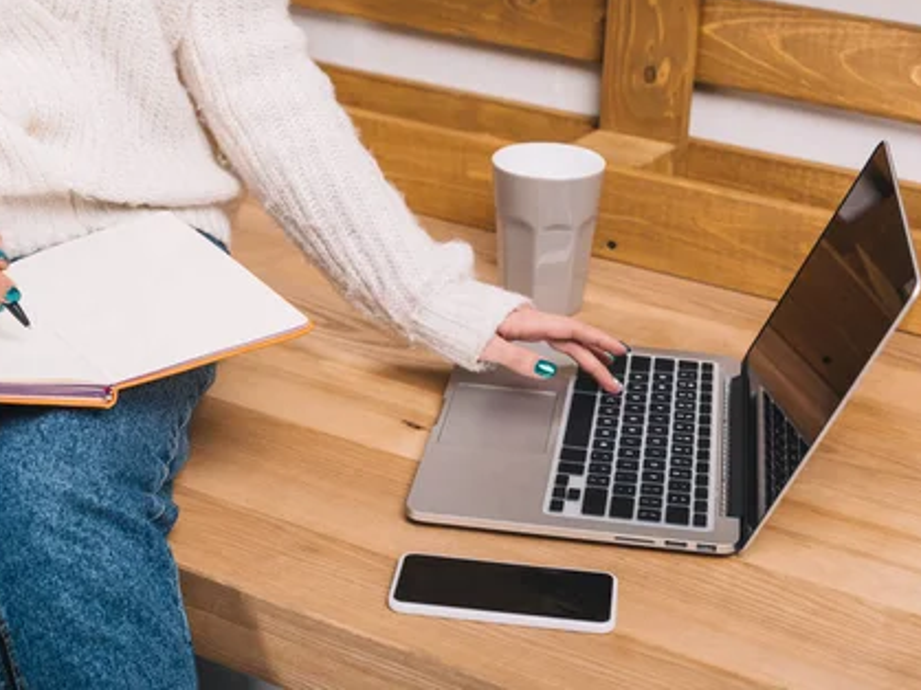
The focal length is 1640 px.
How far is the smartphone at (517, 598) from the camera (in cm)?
109.1
